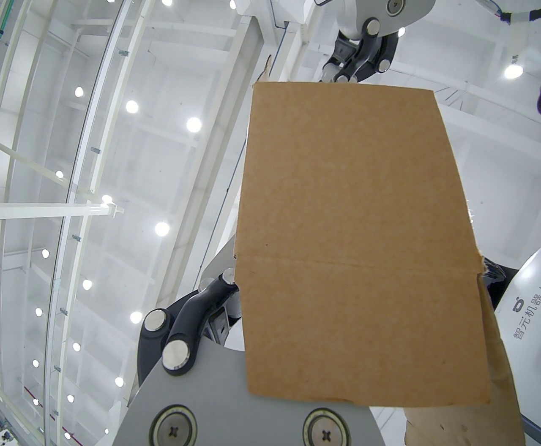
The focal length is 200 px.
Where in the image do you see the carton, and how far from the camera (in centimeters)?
[359,253], 5.5 centimeters

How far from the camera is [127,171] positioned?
366.9 centimetres

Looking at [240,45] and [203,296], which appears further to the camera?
[240,45]

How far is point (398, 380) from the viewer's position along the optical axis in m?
0.044

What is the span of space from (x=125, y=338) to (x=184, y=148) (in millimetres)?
4148

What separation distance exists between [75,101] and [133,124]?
1.002m

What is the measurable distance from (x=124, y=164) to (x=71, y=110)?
1185 mm

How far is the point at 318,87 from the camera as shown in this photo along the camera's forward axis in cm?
7.7

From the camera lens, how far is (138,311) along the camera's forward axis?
4181 mm

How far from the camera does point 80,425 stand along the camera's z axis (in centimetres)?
440.2

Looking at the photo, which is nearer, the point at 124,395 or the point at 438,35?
the point at 438,35

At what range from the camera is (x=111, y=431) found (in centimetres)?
423.3

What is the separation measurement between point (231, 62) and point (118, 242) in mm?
3799

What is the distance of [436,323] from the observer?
0.047m

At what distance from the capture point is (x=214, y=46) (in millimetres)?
3028

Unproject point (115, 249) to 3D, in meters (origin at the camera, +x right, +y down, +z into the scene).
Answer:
(-2.839, 0.655, 4.024)

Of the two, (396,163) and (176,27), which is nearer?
(396,163)

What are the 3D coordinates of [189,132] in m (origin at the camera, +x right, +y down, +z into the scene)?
(-1.135, -1.395, 3.348)
